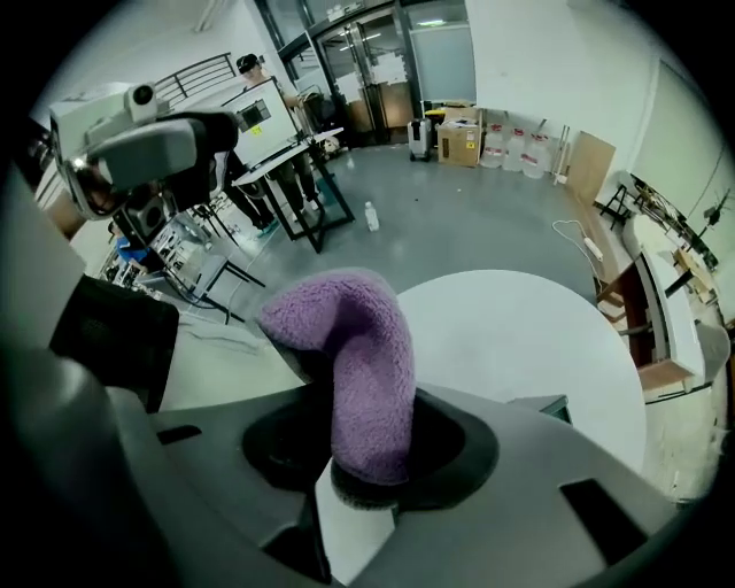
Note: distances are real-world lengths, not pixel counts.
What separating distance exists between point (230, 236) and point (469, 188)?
2.894 m

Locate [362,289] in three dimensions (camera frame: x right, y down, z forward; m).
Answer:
(-0.004, -0.003, 0.076)

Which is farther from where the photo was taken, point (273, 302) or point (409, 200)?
point (409, 200)

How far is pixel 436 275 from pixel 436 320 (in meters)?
0.896

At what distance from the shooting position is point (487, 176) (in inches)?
60.87

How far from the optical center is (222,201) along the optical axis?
3.175 metres

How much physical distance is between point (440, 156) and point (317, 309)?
8.806ft

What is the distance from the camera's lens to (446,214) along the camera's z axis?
131.3 cm

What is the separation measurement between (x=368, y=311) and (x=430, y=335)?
0.519 ft

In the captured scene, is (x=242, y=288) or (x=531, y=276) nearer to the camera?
(x=531, y=276)

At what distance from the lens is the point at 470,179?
61.23 inches

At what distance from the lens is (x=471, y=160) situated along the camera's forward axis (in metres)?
1.648

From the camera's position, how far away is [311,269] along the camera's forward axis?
132.1cm

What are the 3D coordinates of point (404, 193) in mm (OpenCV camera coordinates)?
(342, -1054, 1618)

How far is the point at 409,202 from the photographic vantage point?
1507mm

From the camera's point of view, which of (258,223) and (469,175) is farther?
(258,223)

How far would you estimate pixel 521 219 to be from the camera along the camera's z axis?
3.641ft

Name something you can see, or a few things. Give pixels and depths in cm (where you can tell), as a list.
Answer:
- cloth [358, 368]: 7.3 cm
- box [552, 405]
